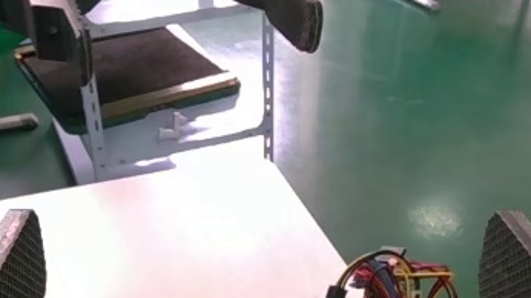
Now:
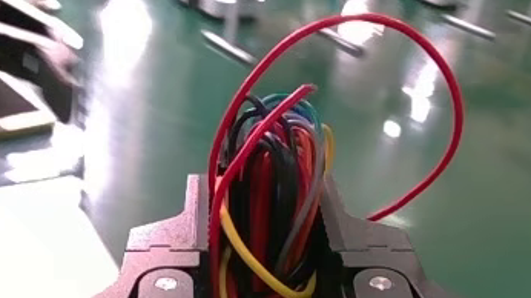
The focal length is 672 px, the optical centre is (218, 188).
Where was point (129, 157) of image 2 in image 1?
[309, 114]
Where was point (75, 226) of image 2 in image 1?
[270, 180]
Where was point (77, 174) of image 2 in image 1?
[262, 132]
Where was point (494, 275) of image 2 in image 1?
out of view
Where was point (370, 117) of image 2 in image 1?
out of view
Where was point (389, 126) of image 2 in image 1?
out of view
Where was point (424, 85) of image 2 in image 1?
out of view
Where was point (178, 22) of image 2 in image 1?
out of view
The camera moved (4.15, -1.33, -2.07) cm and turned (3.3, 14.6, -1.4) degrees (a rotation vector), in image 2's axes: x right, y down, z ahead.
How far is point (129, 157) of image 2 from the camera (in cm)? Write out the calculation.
Same point in image 1: (309, 114)
Lens distortion: small
With the camera's turn undone = (309, 114) rotated by (-3.3, -14.6, 1.4) degrees = (138, 153)
Shift in x = 138 - 129 = 9 px, too small to triangulate
Depth ~ 277.7 cm
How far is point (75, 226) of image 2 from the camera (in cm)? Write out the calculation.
Same point in image 1: (270, 180)
Lens distortion: small
With the camera's turn undone = (270, 180) rotated by (-3.3, -14.6, 1.4) degrees = (97, 218)
Shift in x = 97 - 75 = 22 px
Pixels from centre = 97 - 218 = -121 px
Depth = (focal length * move right - pixels from centre * move ahead) / shift = (672 * 4.15 - (-121) * (-2.07)) / 22 = (2788.8 - 250.47) / 22 = 2538.33 / 22 = 115.4 cm
